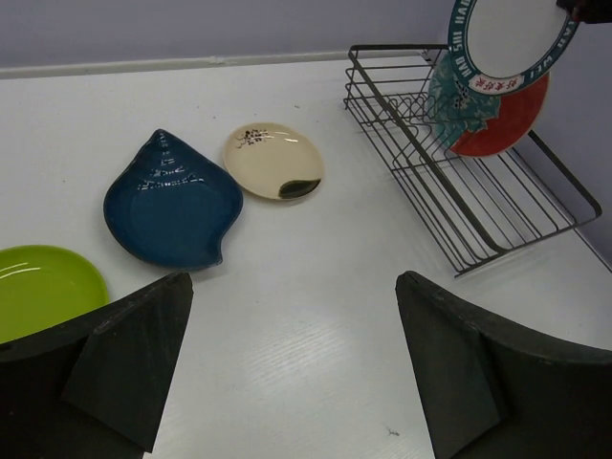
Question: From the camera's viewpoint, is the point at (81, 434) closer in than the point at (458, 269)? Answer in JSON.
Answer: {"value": true}

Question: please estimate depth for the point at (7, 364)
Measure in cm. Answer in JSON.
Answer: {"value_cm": 6.0}

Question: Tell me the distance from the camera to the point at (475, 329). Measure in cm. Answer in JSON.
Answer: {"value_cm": 8.5}

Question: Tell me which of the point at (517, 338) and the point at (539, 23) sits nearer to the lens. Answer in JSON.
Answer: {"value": "point at (517, 338)"}

